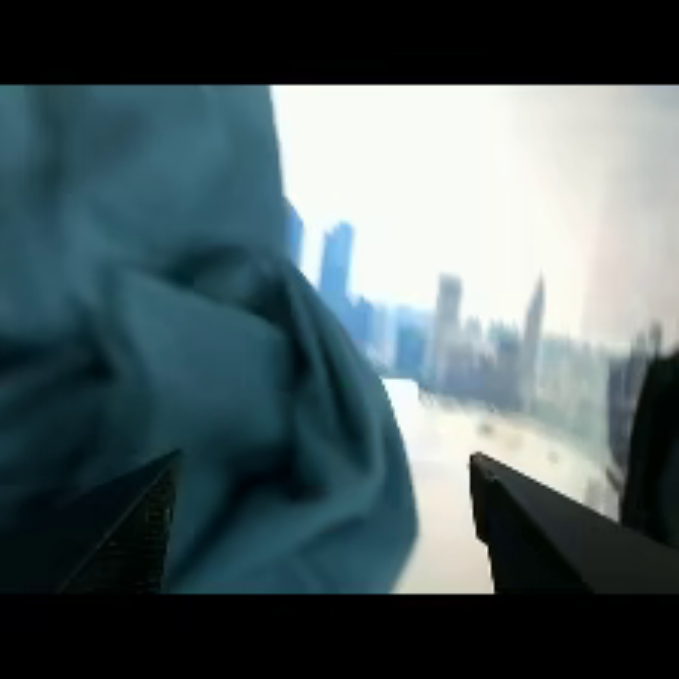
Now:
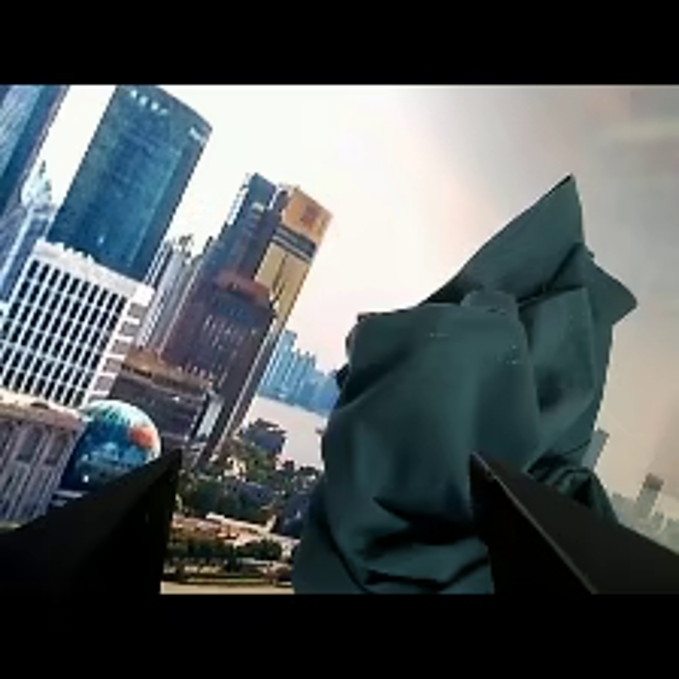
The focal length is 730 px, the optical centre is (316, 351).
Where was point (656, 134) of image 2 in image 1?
out of view
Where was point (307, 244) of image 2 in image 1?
out of view
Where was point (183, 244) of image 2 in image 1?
out of view
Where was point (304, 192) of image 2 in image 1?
out of view
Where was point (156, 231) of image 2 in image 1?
out of view
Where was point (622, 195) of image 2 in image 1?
out of view
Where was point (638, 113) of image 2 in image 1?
out of view
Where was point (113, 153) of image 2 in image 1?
out of view
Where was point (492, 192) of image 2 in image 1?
out of view
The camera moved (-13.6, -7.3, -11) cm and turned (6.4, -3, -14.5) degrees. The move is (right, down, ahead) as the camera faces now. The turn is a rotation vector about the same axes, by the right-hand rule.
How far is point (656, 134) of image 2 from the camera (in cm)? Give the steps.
Match in image 1: out of view, so can't triangulate
Estimated depth ≈ 42.3 cm
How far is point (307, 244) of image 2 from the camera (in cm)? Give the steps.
Match in image 1: out of view, so can't triangulate
Estimated depth ≈ 30.6 cm
